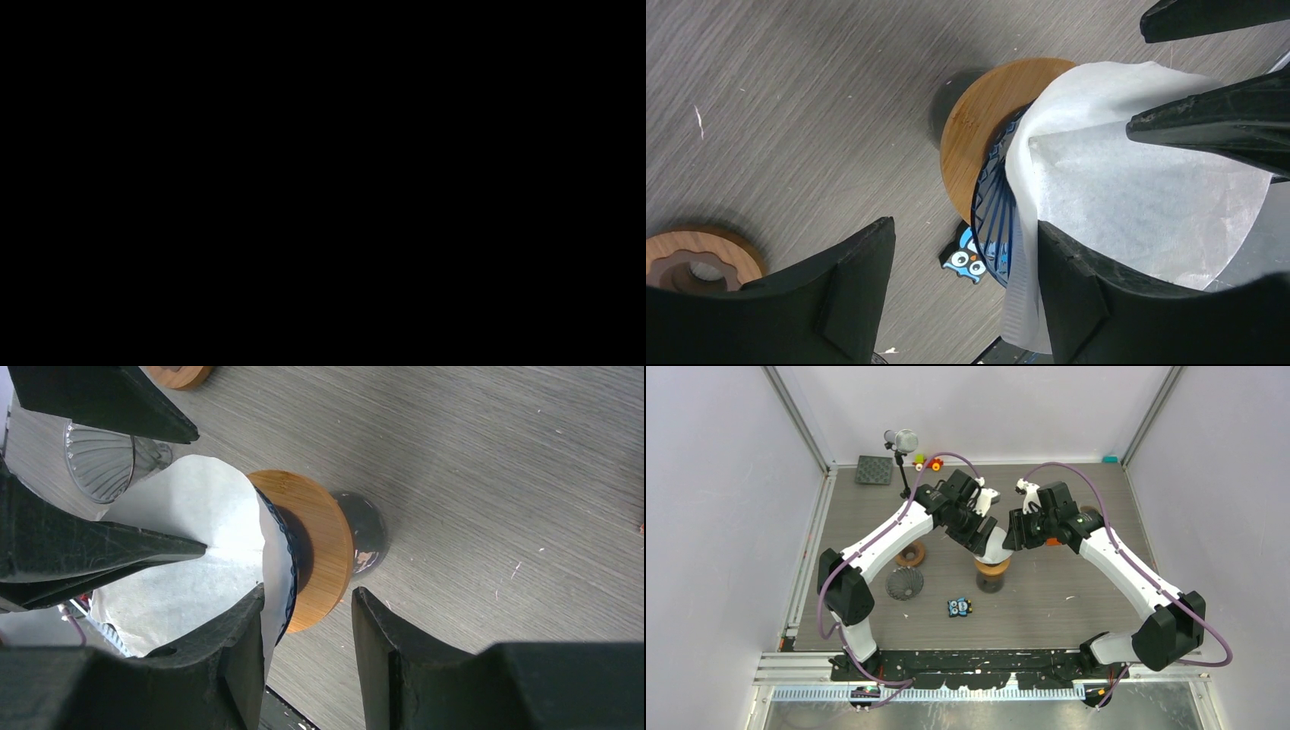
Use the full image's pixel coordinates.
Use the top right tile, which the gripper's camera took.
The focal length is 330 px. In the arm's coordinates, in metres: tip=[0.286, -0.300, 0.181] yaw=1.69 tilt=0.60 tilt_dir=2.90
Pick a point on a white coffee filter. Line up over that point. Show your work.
White coffee filter: at (1140, 204)
Where the gripper would land: (962, 223)
Error right in the image ~ 0.078 m
Error up in the image ~ 0.008 m
Image right, in the arm's axes = (cos(yaw), sin(yaw)) = (cos(1.69), sin(1.69)) = (-0.119, 0.993)
Image up, in the arm's axes = (-sin(yaw), cos(yaw)) = (-0.993, -0.119)
Move = error right * image right + error up * image up = 0.078 * (-0.119, 0.993) + 0.008 * (-0.993, -0.119) = (-0.017, 0.077) m
Goal = tip + move = (0.286, -0.300) + (-0.017, 0.077) = (0.269, -0.223) m
Distance to move = sqrt((-0.017)**2 + 0.077**2) = 0.079 m
Lined up before moving (within 0.02 m)? 0.079 >= 0.02, so no
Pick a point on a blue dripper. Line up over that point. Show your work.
Blue dripper: at (993, 213)
Where the gripper would land: (962, 223)
Error right in the image ~ 0.007 m
Error up in the image ~ 0.014 m
Image right, in the arm's axes = (cos(yaw), sin(yaw)) = (cos(1.69), sin(1.69)) = (-0.119, 0.993)
Image up, in the arm's axes = (-sin(yaw), cos(yaw)) = (-0.993, -0.119)
Move = error right * image right + error up * image up = 0.007 * (-0.119, 0.993) + 0.014 * (-0.993, -0.119) = (-0.015, 0.005) m
Goal = tip + move = (0.286, -0.300) + (-0.015, 0.005) = (0.271, -0.295) m
Distance to move = sqrt((-0.015)**2 + 0.005**2) = 0.016 m
Lined up before moving (within 0.02 m)? 0.016 < 0.02, so yes
